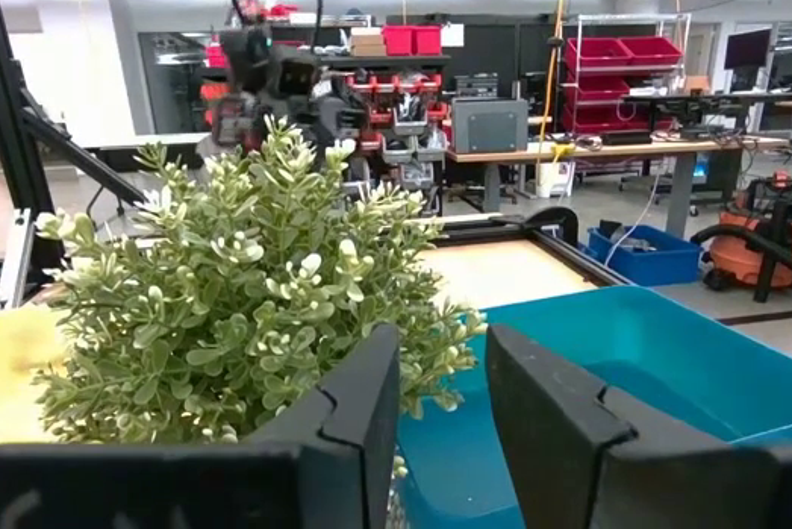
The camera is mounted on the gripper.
- Forward distance along the gripper's pointing direction, fingertips to the blue plastic tray at (712,376)?
[A] 43.1 cm
[B] 9.9 cm
[C] 20.7 cm
- [C] 20.7 cm
- Forward distance along the gripper's pointing direction, fingertips to the bushy green plant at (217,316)?
[A] 9.6 cm
[B] 5.6 cm
- [B] 5.6 cm
- In the photo, does the blue plastic tray at (712,376) appear to the left of the hand?
[A] No
[B] Yes
- [A] No
- Is the bushy green plant right of the gripper or left of it?
[A] left
[B] right
- [A] left
